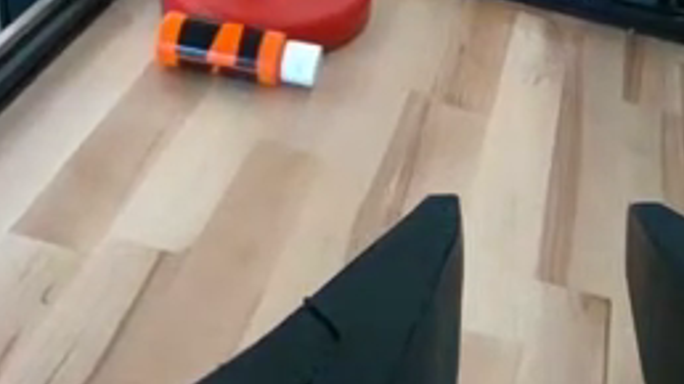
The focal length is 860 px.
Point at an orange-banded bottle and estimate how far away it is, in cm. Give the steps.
Pixel: (245, 51)
Opposite edges: (157, 35), (315, 67)
Span in the image = √((315 - 157)² + (67 - 35)²) = 161 px
True span ≈ 10.0 cm
Distance from the camera = focal length × true span / span in the image = 860 × 10.0 / 161 = 53.4 cm
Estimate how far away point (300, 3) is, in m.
0.58
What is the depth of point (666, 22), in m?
0.68
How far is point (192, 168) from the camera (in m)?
0.48
